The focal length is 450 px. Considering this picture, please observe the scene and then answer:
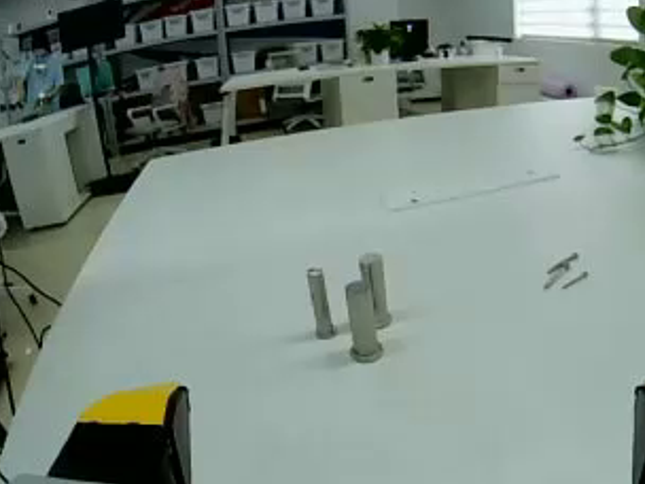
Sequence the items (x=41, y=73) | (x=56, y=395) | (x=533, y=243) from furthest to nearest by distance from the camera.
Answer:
(x=41, y=73) > (x=533, y=243) > (x=56, y=395)

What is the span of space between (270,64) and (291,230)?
470.6 cm

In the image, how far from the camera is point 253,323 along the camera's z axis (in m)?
0.414

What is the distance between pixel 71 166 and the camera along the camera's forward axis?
328.9 centimetres

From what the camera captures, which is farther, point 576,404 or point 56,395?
point 56,395

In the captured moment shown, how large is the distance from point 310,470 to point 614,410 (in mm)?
205

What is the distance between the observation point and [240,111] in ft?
16.325

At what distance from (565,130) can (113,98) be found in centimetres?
483.4

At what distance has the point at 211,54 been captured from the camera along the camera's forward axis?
494.2 centimetres

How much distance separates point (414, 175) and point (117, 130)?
4556mm

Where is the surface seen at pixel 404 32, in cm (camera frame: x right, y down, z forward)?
(64.5, -174.6, 341.4)

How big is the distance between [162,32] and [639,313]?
5.505m

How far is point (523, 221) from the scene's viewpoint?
0.524m

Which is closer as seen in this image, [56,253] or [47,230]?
[56,253]

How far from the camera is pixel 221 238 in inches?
23.53

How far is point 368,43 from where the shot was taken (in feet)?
11.009

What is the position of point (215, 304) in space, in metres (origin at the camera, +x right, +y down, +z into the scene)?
(-0.111, 0.065, 0.452)

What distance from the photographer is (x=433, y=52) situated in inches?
145.35

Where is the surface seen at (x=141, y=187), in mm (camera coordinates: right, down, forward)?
(-383, -103, 880)

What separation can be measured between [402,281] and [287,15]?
5.187m

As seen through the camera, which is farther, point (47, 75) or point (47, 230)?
point (47, 75)

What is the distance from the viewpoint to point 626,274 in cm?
37.7

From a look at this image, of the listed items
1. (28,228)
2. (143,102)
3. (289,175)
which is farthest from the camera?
(143,102)
